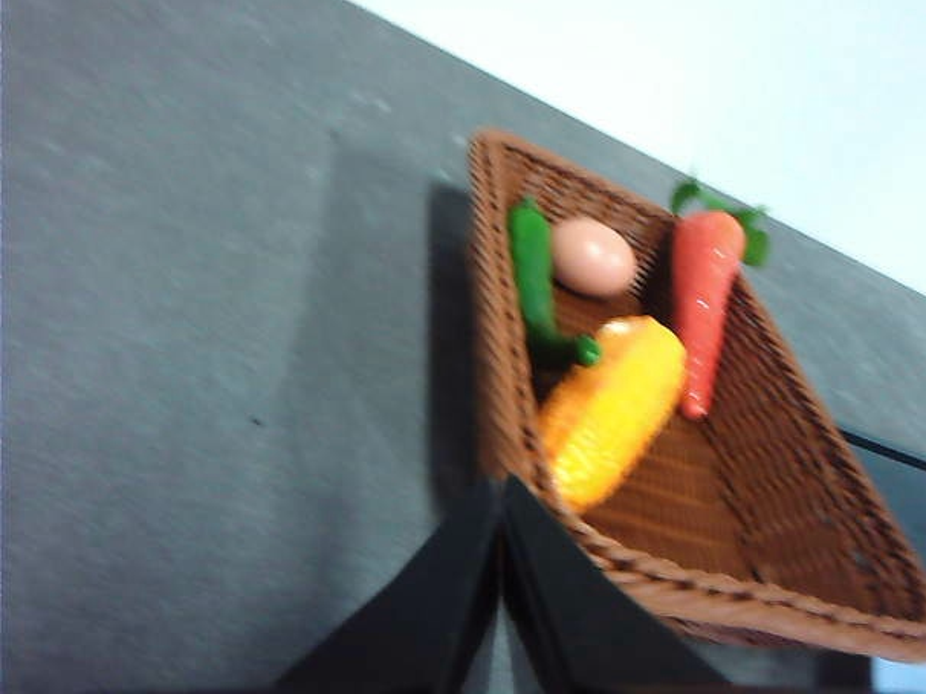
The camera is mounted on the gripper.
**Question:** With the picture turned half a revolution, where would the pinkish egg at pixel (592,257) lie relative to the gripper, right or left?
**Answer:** Left.

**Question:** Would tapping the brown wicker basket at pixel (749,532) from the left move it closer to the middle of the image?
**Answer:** No.

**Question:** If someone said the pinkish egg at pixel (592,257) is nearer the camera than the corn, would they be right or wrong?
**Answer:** Wrong.

